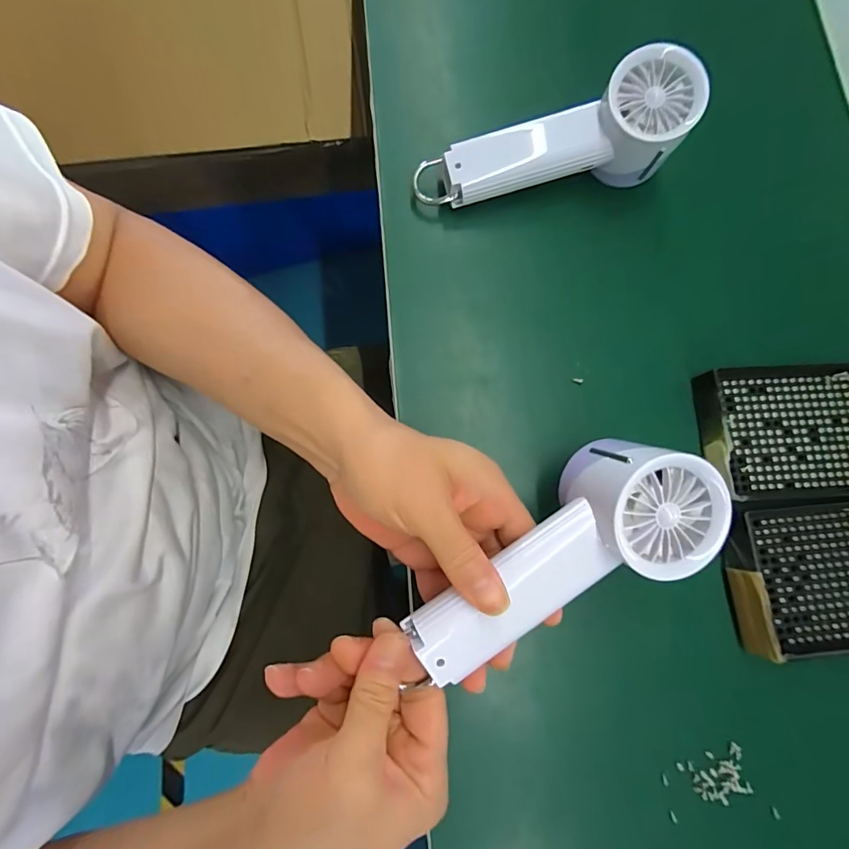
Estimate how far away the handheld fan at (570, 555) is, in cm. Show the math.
Opposite edges: (400, 624), (721, 475)
Physical size ≈ 18.4 cm
Size in the image = √((721 − 400)² + (624 − 475)²) = 354 px
Focal length ≈ 450 px
Distance from the camera = focal length × physical size ÷ size in the image = 450 × 18.4 ÷ 354 = 23.4 cm
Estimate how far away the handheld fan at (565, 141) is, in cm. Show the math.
Opposite edges: (424, 205), (702, 62)
Physical size ≈ 22.8 cm
Size in the image = √((702 − 424)² + (205 − 62)²) = 313 px
Distance from the camera = focal length × physical size ÷ size in the image = 450 × 22.8 ÷ 313 = 32.8 cm
